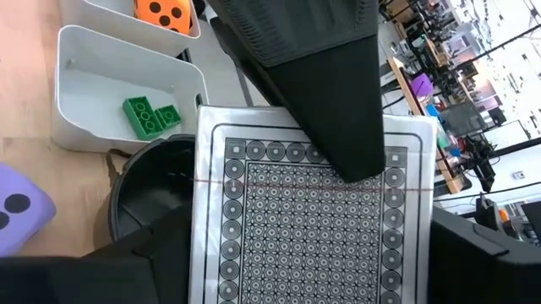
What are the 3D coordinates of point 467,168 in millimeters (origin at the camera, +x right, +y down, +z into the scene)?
(1651, 120, 2287)

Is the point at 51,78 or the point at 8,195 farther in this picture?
the point at 51,78

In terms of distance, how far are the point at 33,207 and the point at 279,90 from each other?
278 millimetres

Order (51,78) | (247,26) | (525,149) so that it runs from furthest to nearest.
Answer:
(525,149)
(51,78)
(247,26)

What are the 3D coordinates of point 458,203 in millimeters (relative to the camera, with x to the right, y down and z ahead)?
(1589, 415, 2300)

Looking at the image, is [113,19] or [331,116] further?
[113,19]

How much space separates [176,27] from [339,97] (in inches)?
18.27

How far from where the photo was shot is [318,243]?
0.075m

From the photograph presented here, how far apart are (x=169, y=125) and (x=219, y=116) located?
391 millimetres

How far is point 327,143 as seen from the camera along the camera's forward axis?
0.072m

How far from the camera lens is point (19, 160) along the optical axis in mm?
305

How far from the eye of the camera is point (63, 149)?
0.340 meters

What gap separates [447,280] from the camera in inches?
2.73

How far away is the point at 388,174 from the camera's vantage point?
75 millimetres

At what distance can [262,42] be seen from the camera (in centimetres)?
6.5

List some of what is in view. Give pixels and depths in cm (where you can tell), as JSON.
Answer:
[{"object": "patterned card", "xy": [308, 220], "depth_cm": 7.5}, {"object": "green block", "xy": [150, 116], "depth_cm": 42.5}, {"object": "black pot", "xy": [148, 198], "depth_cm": 38.1}, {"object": "orange die", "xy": [162, 11]}]

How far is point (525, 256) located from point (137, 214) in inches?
15.49

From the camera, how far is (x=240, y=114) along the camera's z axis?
0.248ft
